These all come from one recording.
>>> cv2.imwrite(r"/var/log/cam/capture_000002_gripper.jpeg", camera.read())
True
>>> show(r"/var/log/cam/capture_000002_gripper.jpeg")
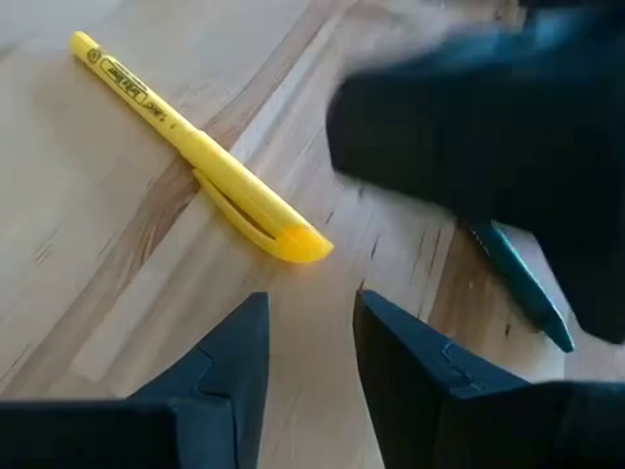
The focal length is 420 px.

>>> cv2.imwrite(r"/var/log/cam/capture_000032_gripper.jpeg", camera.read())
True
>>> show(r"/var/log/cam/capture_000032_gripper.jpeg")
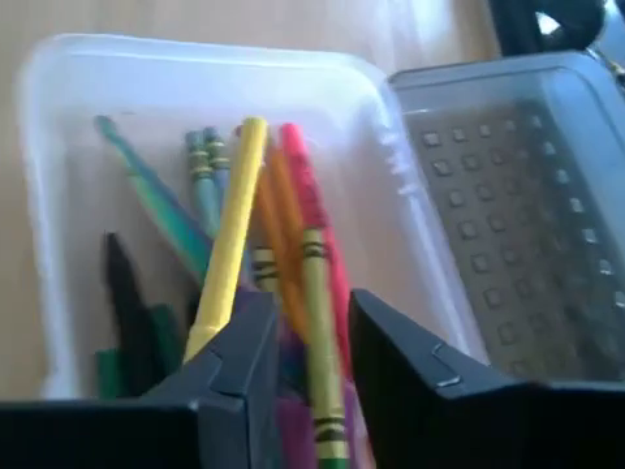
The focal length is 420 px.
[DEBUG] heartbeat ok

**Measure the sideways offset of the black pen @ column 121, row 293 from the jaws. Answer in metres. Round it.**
left 0.06 meters

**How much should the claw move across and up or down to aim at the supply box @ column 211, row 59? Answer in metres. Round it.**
left 0.03 meters and up 0.06 meters

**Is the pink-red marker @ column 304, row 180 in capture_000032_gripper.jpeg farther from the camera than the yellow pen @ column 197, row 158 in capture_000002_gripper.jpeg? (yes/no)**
yes

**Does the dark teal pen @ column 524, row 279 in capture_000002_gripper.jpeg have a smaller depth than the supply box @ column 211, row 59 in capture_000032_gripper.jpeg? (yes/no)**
yes

